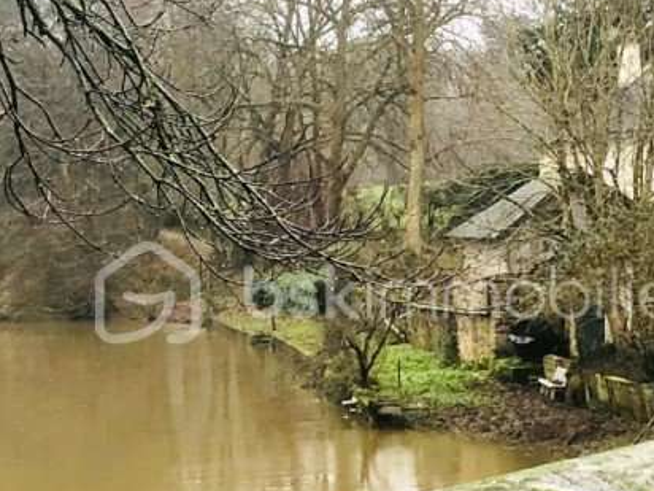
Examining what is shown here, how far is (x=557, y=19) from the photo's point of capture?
1586 centimetres

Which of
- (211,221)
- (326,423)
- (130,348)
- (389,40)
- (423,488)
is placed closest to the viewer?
(211,221)

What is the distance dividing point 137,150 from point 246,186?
1.36 feet

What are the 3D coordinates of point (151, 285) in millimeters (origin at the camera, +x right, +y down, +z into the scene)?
(-4360, 1005, 30224)

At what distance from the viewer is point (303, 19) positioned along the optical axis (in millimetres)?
24672

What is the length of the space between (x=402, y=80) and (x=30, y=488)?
1151cm

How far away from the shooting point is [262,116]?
2522 centimetres

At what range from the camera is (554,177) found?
1657 centimetres

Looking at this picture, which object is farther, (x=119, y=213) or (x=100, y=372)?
(x=119, y=213)

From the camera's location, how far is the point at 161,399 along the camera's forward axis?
808 inches

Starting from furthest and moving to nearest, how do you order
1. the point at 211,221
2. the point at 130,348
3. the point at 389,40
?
the point at 130,348
the point at 389,40
the point at 211,221

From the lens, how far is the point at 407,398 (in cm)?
1774

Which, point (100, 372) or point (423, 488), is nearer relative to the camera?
point (423, 488)

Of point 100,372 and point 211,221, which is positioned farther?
point 100,372

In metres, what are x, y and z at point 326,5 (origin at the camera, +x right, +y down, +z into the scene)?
(0.00, -4.51, 22.79)

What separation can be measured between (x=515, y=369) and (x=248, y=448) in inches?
177

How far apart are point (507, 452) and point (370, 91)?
32.7 ft

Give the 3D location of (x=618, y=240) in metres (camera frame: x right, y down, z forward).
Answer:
(3.30, -0.05, 13.38)

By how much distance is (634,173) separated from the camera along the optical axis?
14.4m

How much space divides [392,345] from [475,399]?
3.80 meters

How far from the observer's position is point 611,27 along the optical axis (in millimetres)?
15165

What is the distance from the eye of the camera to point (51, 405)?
20.3 meters

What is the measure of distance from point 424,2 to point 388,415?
7355mm
